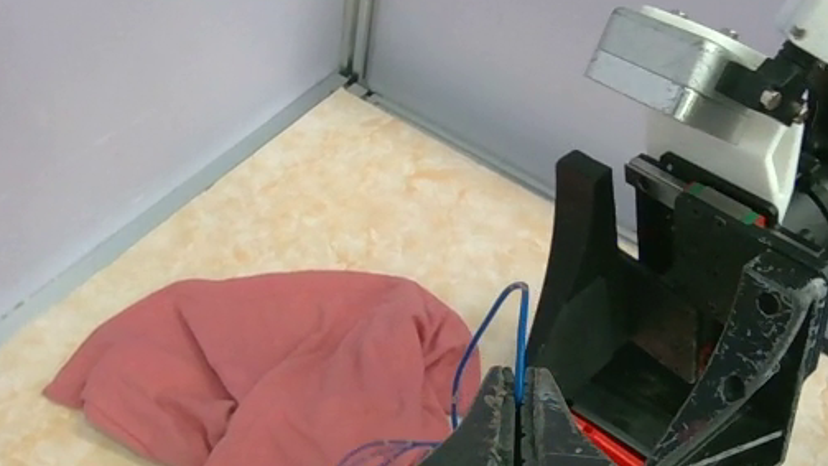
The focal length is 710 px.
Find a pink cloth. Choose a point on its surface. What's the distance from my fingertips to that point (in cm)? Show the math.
Where the fingertips would meet: pixel (520, 384), depth ≈ 14.9 cm
Pink cloth: pixel (249, 374), depth ≈ 58.6 cm
Forward = object depth - fingertip depth = 58.6 - 14.9 = 43.7 cm
Right of the fingertips ≈ -22.4 cm
Down from the fingertips ≈ 4.9 cm
Total distance = sqrt(forward^2 + right^2 + down^2) = sqrt(43.7^2 + (-22.4)^2 + 4.9^2) = 49.4 cm
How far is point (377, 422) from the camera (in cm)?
55.6
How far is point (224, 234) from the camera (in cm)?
69.9
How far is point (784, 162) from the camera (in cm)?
22.2
